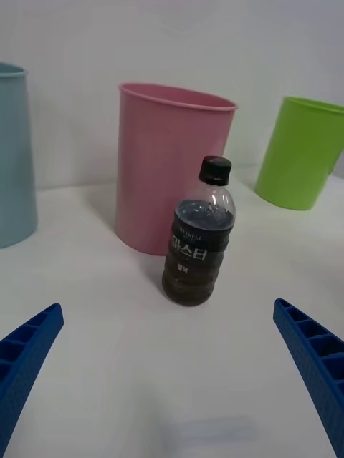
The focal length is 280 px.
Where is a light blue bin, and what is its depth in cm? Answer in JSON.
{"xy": [18, 215], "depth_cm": 39.5}
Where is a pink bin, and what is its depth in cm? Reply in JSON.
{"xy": [163, 144], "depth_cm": 34.3}
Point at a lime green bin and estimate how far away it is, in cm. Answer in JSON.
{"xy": [304, 144], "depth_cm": 58.0}
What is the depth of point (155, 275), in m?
0.403
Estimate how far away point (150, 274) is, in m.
0.403
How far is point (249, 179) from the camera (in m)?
0.770
